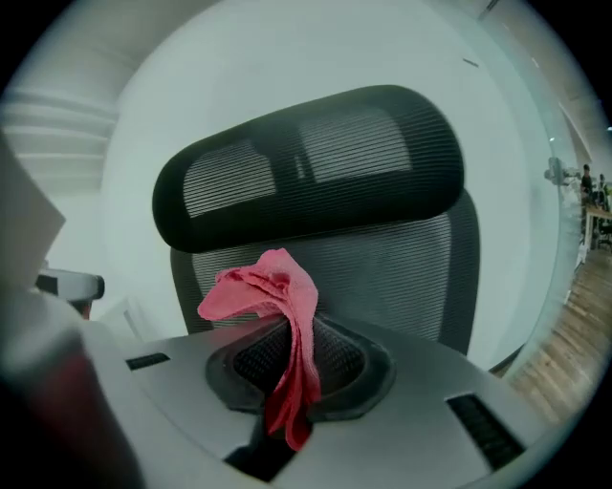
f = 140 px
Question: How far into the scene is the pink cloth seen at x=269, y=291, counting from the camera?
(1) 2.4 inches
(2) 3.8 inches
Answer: 2

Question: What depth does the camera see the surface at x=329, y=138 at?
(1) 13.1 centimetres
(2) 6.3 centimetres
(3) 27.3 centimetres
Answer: 1

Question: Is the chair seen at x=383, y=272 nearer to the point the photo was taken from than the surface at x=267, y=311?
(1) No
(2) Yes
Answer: 1

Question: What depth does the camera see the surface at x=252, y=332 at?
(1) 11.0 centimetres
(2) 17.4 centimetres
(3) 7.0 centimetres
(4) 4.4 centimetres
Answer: 3

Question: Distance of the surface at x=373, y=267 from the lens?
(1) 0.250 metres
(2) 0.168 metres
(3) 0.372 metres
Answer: 2

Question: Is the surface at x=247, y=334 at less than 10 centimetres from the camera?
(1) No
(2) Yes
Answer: 2

